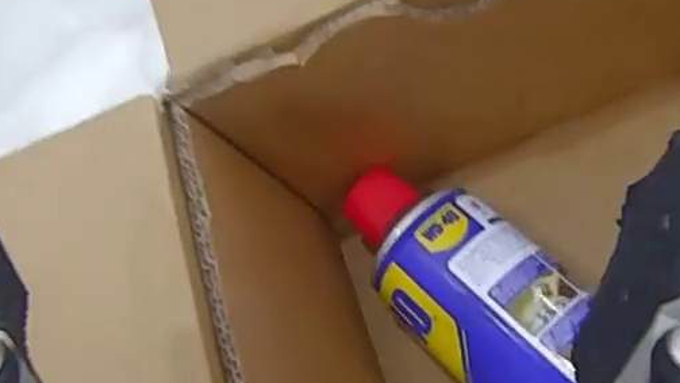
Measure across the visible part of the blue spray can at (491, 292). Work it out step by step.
Physical size ≈ 6.3 cm
Endpoints: (430, 357), (537, 245)
Size in pixels = √((537 - 430)² + (357 - 245)²) = 155 px
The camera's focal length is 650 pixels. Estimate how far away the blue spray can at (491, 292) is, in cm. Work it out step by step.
Distance = focal length × physical size / size in pixels = 650 × 6.3 / 155 = 26.4 cm
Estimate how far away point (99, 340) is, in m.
0.20
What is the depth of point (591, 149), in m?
0.32
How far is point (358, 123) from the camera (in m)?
0.27
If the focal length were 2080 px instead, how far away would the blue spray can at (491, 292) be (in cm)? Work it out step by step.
Distance = focal length × physical size / size in pixels = 2080 × 6.3 / 155 = 84.5 cm
